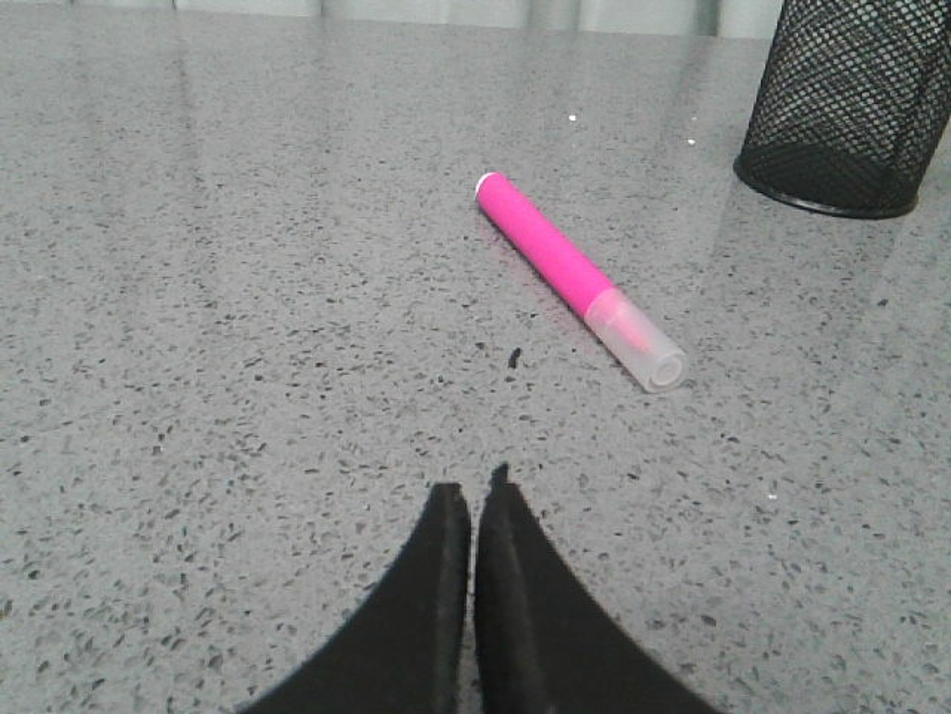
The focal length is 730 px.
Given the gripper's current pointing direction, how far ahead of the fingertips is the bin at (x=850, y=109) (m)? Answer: 0.218 m
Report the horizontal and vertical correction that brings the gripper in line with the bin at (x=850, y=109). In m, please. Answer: right: 0.158 m, up: 0.049 m
